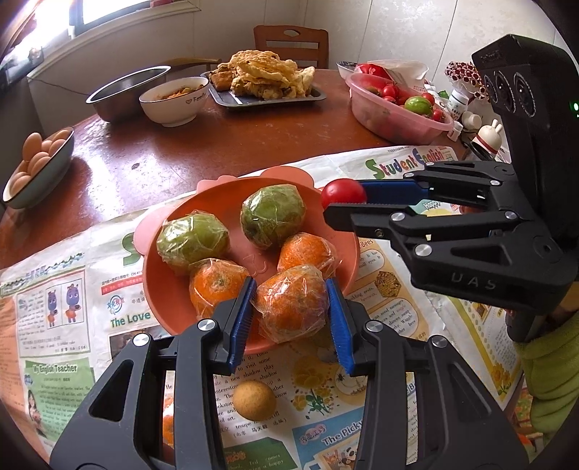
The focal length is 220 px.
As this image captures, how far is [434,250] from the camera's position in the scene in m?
0.075

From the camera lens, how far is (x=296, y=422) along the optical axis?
0.104m

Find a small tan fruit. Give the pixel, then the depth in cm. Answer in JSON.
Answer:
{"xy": [253, 400], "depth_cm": 9.5}

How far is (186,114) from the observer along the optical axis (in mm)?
270

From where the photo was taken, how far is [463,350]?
0.135 m

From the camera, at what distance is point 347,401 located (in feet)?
0.378

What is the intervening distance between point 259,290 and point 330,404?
0.095 m

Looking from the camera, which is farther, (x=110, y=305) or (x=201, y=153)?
(x=201, y=153)

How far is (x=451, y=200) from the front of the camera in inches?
4.77

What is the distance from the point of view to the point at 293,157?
258 millimetres

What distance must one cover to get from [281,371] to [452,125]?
0.404m

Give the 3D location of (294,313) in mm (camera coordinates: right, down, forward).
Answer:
(2, 38, 99)

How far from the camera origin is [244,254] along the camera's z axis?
0.171 m

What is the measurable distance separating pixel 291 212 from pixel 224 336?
3.96 inches

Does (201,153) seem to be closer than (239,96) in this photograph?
Yes

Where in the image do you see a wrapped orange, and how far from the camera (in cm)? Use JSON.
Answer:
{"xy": [291, 307], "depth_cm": 10.0}

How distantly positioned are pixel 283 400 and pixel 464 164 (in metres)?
0.208

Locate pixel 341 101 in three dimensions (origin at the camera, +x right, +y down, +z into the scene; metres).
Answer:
(0.109, -0.272, 0.400)

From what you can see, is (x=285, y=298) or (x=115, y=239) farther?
(x=115, y=239)

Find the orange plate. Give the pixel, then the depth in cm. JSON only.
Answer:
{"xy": [348, 256], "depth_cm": 15.7}
